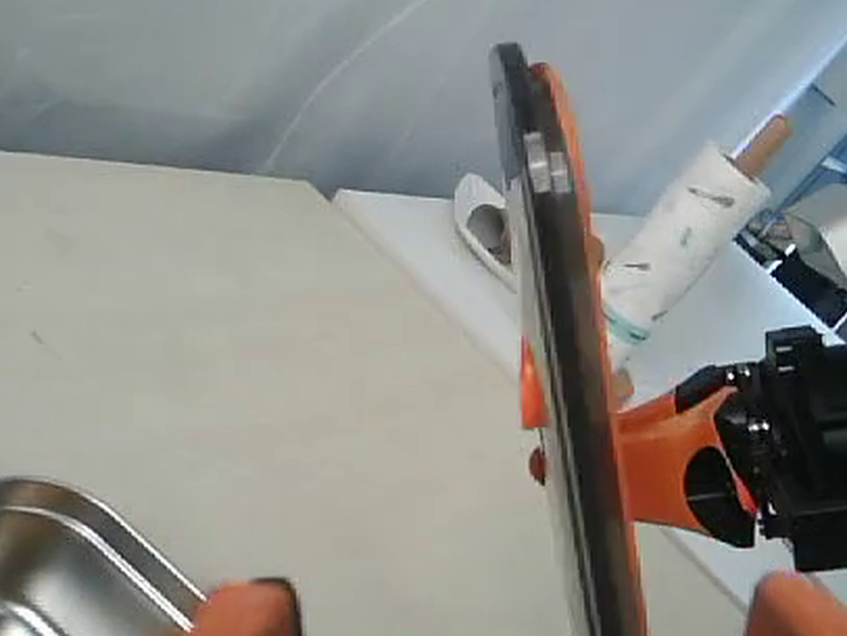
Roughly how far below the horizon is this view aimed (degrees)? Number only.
23

